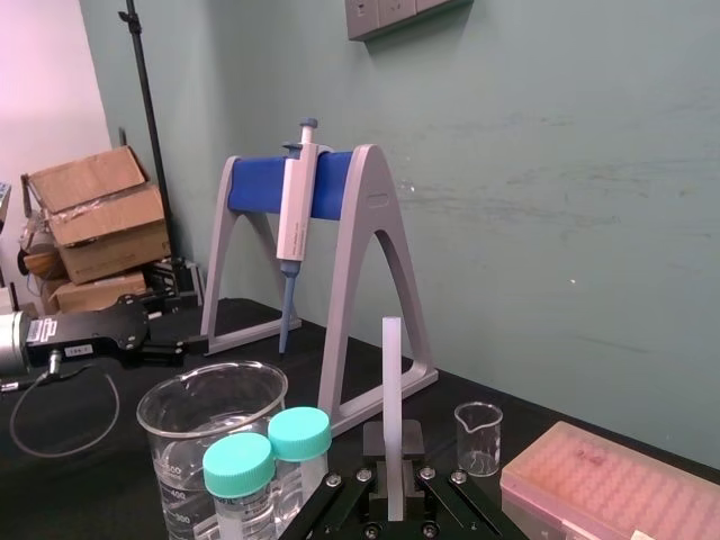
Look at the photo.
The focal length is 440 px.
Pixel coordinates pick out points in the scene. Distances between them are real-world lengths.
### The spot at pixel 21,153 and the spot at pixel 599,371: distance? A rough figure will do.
101 inches.

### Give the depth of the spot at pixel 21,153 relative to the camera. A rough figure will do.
82 inches.

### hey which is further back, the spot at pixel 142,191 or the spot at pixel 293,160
The spot at pixel 142,191.

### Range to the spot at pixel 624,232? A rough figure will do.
24 inches.

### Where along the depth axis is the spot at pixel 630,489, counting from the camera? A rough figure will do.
11 inches.

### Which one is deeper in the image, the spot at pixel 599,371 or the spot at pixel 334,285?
The spot at pixel 599,371.

